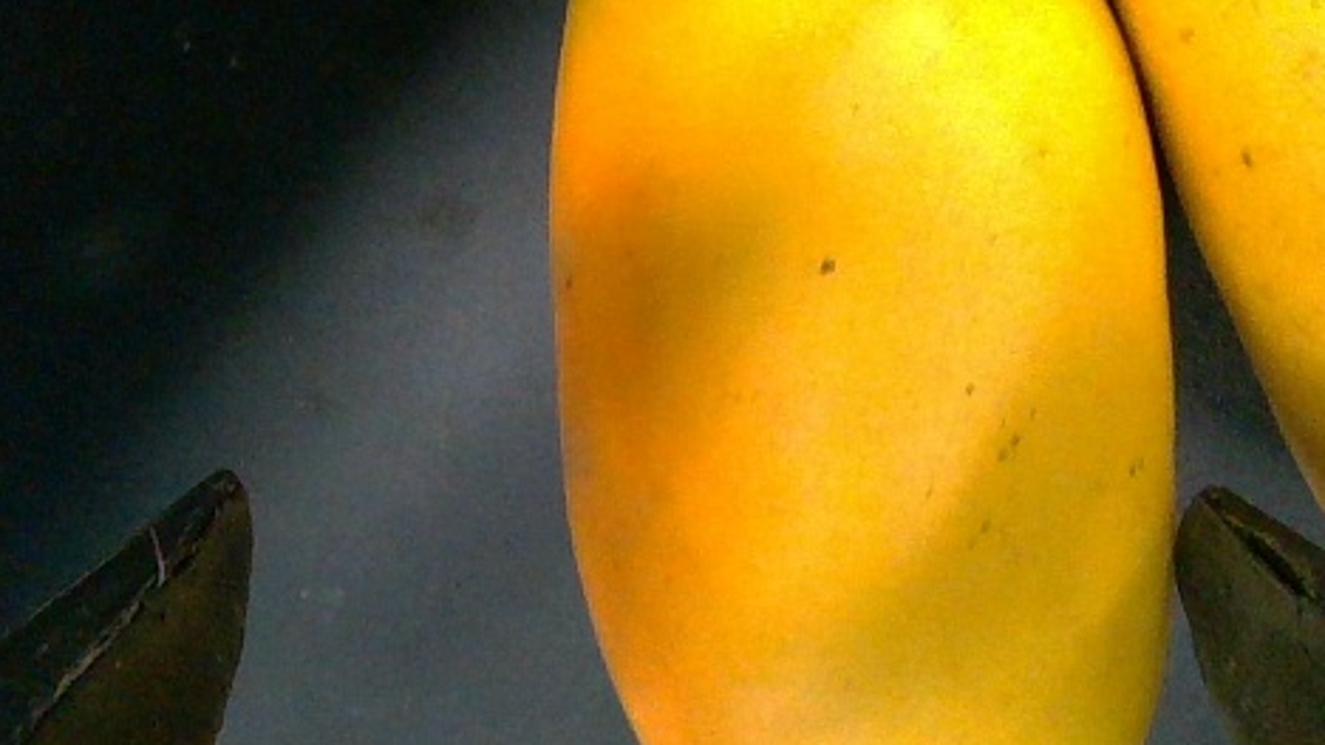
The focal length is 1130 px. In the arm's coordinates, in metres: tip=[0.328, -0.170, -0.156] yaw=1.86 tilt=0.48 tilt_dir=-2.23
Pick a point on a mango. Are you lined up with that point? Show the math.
Mango: pixel (864, 341)
Spot straight below the gripper: (709, 521)
Error right in the image ≈ 0.014 m
Error up in the image ≈ 0.019 m
Image right, in the arm's axes = (cos(yaw), sin(yaw)) = (cos(1.86), sin(1.86)) = (-0.285, 0.958)
Image up, in the arm's axes = (-sin(yaw), cos(yaw)) = (-0.958, -0.285)
Move = error right × image right + error up × image up = 0.014 × (-0.285, 0.958) + 0.019 × (-0.958, -0.285) = (-0.022, 0.008) m
New position = tip + move = (0.328, -0.170) + (-0.022, 0.008) = (0.306, -0.162) m
Distance to move = √((-0.022)² + 0.008²) = 0.023 m
Lined up (within 0.02 m)? 0.023 ≥ 0.02, so no
